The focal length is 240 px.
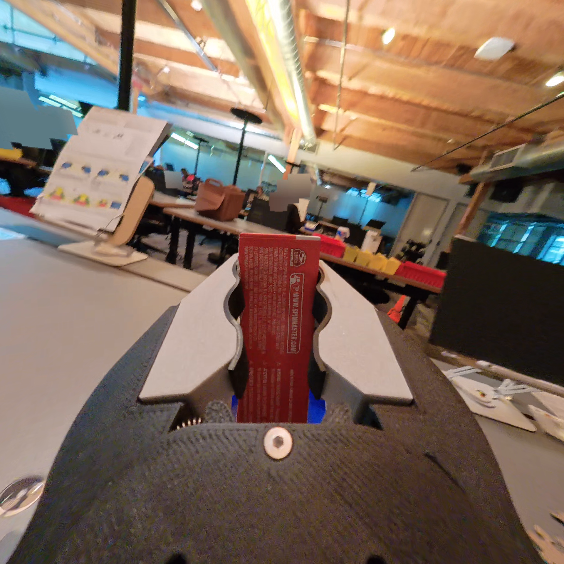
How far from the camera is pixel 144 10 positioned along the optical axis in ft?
12.859

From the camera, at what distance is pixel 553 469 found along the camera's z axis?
0.496m

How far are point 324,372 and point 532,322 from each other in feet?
2.544

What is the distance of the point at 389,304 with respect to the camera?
3.647 meters

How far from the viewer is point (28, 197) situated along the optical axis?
305.9 cm

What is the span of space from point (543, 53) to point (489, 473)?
162.66 inches

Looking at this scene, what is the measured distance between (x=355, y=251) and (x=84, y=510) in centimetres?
192.7

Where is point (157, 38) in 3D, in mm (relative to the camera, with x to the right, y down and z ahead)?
(-2473, -4850, 4705)

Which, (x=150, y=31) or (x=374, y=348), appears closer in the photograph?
(x=374, y=348)

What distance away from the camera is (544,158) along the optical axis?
11.569 feet

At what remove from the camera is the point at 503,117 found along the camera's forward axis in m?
3.668

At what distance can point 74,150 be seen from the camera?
30.30 inches

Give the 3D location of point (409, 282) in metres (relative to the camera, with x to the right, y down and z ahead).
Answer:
(0.976, 0.003, 1.814)

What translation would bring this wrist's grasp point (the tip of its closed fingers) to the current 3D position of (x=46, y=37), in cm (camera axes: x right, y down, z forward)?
(-471.1, -487.9, 457.6)

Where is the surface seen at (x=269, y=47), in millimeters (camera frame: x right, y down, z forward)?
(-160, -3075, 3098)

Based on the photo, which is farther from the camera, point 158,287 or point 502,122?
point 502,122

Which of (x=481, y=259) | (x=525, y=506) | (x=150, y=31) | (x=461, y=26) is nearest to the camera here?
(x=525, y=506)

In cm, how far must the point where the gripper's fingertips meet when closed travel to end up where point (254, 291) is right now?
4.1

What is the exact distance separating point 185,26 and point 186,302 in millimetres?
5268

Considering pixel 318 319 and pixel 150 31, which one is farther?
pixel 150 31

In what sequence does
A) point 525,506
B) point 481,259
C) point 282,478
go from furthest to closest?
point 481,259, point 525,506, point 282,478

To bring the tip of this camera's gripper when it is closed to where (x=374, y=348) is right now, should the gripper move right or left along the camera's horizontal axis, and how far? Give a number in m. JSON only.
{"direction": "right", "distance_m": 0.030}

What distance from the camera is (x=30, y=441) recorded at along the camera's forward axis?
0.900 ft

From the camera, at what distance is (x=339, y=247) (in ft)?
6.143

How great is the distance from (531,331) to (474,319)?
129mm

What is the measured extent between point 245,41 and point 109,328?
13.509ft

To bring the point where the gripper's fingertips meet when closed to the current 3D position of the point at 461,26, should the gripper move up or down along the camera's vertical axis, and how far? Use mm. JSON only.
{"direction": "up", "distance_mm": 2555}
